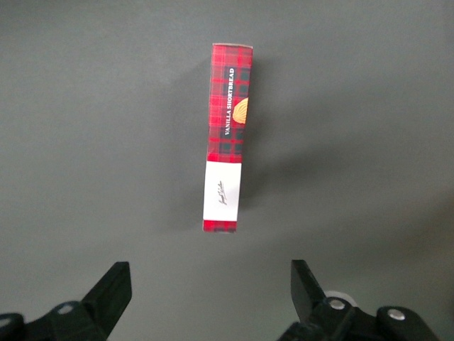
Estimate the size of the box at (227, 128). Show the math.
Physical span ≈ 21.2 cm
Edges: (221, 230), (232, 44)
Apparent span = √((232 − 221)² + (230 − 44)²) = 186 px
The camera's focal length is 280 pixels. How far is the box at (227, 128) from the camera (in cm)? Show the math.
Depth = focal length × physical span / apparent span = 280 × 21.2 / 186 = 31.9 cm
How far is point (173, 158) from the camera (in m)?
0.404
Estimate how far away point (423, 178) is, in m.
0.428
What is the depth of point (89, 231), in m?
0.437
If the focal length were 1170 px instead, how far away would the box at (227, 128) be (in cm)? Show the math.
Depth = focal length × physical span / apparent span = 1170 × 21.2 / 186 = 133.4 cm
